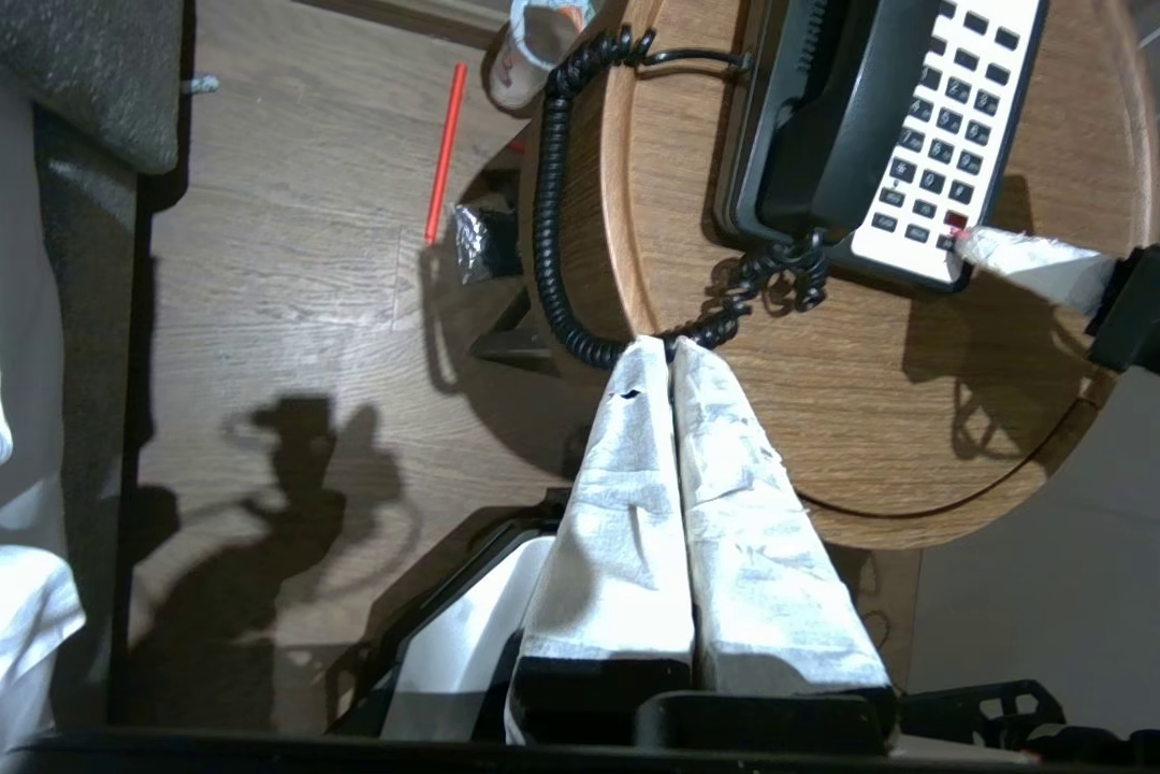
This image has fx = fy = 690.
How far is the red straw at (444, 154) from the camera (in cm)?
90.7
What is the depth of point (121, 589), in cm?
76.6
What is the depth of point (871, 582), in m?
1.180
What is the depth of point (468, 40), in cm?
87.9
